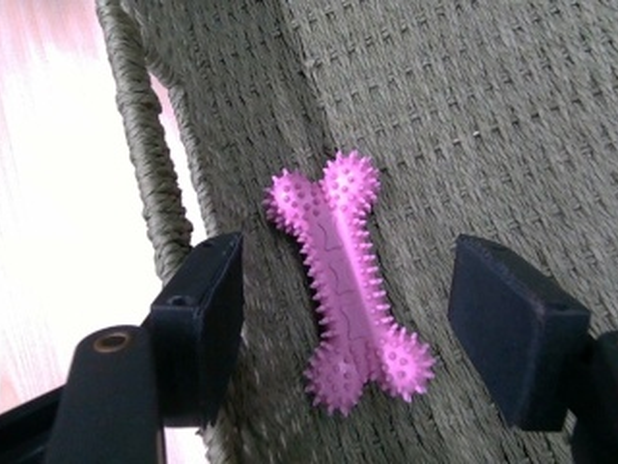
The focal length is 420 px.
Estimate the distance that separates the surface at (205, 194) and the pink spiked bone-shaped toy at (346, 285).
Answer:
Best guess: 7.4 cm.
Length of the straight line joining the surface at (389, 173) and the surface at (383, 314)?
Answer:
Around 7.6 cm, point to point.
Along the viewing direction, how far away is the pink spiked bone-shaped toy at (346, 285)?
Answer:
Estimated at 18.9 cm.
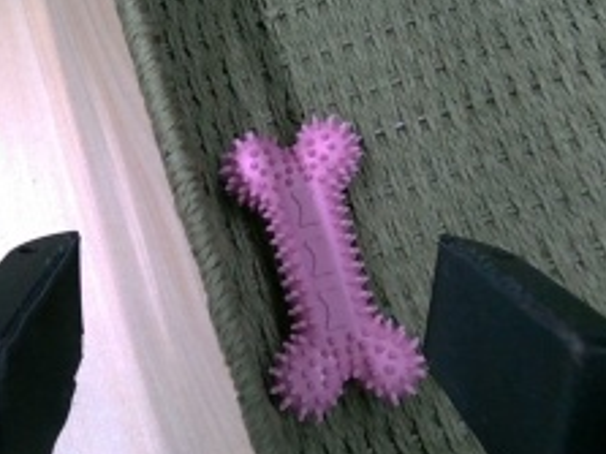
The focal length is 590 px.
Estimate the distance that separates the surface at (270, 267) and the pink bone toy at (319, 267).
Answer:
Best guess: 3.3 cm.
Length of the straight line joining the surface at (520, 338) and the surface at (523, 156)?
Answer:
Around 21.3 cm, point to point.
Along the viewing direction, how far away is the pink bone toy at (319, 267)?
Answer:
Estimated at 23.2 cm.
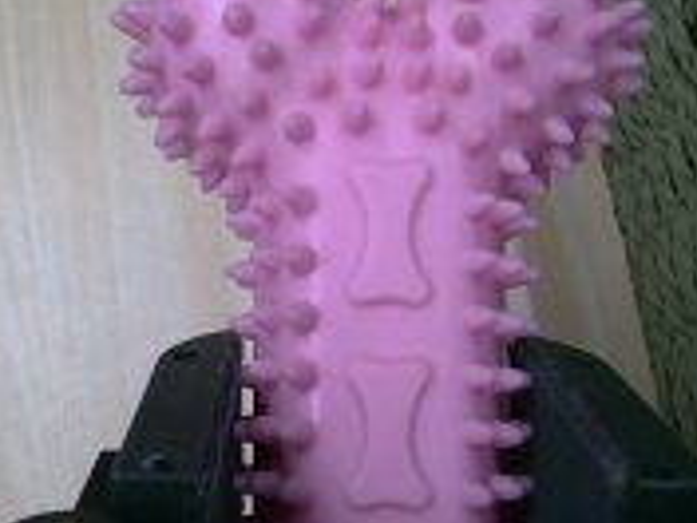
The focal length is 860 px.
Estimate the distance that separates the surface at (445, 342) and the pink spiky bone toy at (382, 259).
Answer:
Best guess: 0.9 cm.
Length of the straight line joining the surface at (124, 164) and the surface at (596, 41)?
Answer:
Around 18.2 cm, point to point.
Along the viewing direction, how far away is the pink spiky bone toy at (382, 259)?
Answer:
Estimated at 7.7 cm.
